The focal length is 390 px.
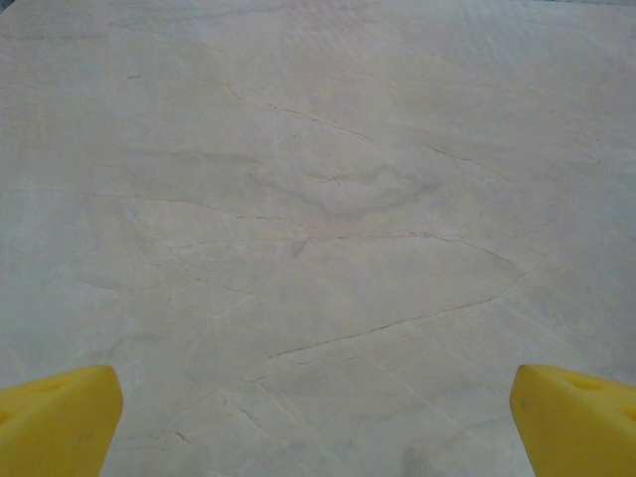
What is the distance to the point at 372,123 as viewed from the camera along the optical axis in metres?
0.237

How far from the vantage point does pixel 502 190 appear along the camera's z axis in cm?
20.7

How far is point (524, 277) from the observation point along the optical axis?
17.5cm

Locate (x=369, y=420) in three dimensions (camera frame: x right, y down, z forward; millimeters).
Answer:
(20, 65, 139)

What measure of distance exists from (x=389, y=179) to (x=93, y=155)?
6.46 inches

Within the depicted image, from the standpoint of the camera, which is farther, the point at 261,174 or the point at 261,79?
the point at 261,79

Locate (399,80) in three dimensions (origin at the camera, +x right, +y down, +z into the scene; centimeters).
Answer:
(6.0, -10.8, 26.4)

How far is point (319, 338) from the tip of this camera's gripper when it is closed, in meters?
0.064

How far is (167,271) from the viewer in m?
0.174

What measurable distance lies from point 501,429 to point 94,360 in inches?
6.06

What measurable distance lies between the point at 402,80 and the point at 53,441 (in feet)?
0.871

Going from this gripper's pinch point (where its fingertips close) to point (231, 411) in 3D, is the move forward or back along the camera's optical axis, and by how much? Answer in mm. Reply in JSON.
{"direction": "forward", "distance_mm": 47}

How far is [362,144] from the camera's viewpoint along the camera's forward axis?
0.225m

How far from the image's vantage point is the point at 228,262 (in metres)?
0.177

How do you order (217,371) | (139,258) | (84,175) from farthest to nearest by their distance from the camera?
(84,175) → (139,258) → (217,371)

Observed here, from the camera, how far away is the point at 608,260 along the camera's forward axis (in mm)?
182

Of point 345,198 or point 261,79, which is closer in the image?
point 345,198

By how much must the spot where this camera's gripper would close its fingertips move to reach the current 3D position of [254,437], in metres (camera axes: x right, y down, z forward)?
(-0.021, 0.034, 0.042)

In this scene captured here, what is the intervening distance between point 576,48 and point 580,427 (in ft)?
1.079

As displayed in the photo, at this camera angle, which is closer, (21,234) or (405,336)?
(405,336)

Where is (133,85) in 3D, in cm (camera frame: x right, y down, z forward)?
(-11.9, -10.2, 25.7)

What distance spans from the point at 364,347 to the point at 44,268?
14.5 centimetres

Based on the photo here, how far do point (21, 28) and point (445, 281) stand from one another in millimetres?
362

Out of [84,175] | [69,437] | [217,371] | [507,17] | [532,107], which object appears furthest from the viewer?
[507,17]

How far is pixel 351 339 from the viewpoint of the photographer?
15.7cm

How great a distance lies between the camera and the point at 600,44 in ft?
0.987

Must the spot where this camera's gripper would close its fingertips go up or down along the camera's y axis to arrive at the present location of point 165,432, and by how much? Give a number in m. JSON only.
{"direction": "down", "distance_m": 0.032}
